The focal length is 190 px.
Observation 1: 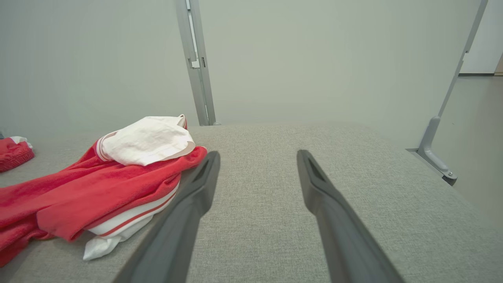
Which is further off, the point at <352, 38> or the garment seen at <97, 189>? point at <352, 38>
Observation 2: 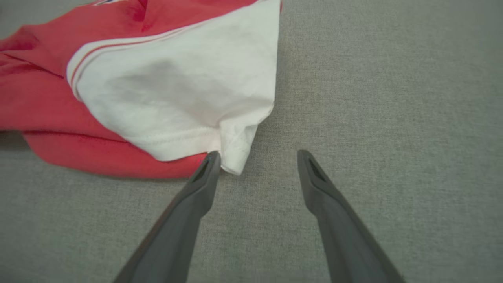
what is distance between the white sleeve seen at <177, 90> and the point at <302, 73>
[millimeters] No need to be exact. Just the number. 109
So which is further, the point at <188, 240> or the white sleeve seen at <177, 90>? white sleeve seen at <177, 90>
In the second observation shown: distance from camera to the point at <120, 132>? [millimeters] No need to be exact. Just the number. 110
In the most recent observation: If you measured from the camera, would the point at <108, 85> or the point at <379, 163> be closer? point at <108, 85>
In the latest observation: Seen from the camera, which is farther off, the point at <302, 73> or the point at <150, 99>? point at <302, 73>
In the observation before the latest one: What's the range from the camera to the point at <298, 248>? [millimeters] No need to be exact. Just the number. 209
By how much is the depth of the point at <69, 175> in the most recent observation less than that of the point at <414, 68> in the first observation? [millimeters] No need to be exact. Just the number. 571
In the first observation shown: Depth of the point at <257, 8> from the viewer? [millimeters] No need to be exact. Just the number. 636
